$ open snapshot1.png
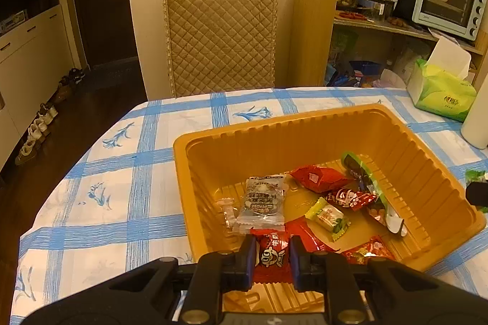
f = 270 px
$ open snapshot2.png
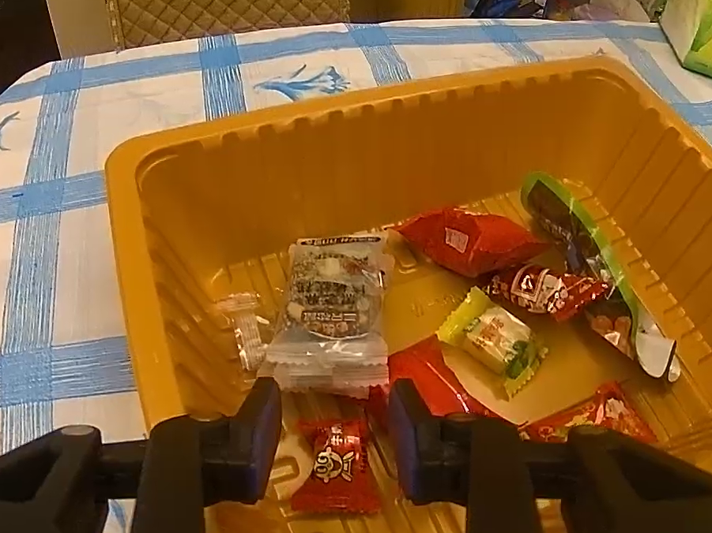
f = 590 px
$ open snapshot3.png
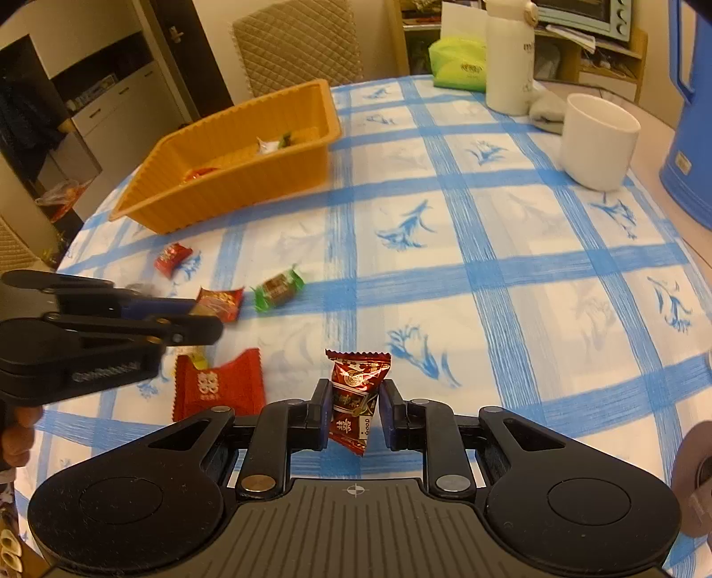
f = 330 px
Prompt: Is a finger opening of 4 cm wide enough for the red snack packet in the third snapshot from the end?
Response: yes

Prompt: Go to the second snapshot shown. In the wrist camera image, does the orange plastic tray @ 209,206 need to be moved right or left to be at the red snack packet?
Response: right

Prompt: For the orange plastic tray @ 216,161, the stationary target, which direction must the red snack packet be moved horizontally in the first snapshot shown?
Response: left

